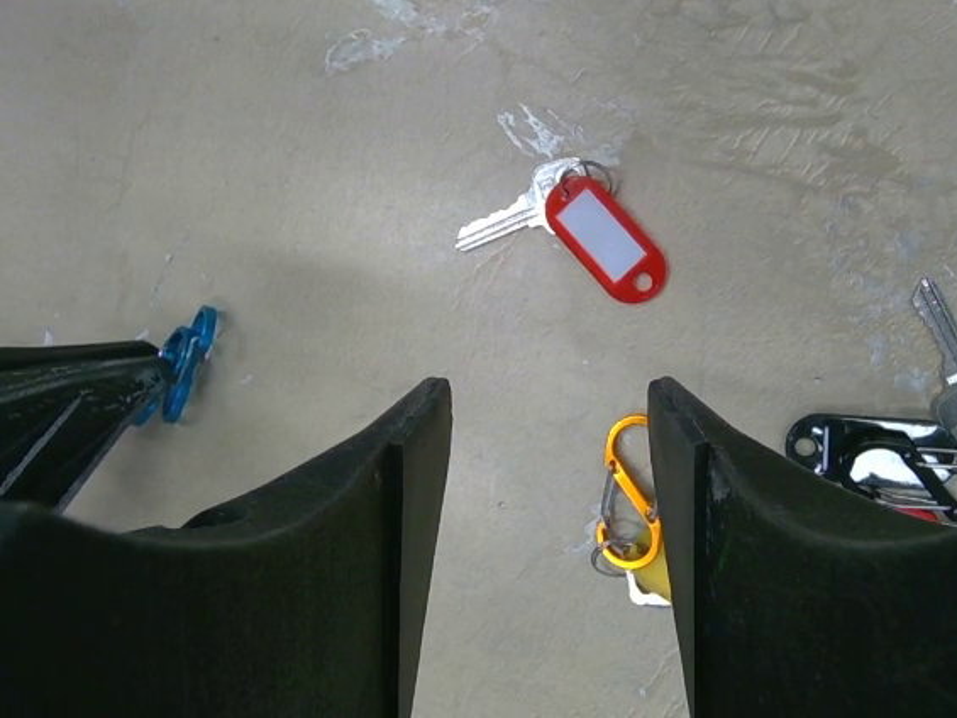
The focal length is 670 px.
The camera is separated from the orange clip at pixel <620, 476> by 22.1 centimeters.
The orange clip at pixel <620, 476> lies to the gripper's right.
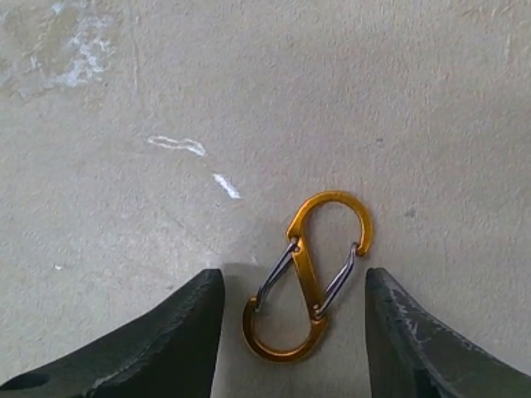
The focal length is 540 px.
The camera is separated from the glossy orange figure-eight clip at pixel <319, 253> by 15.4 centimeters.
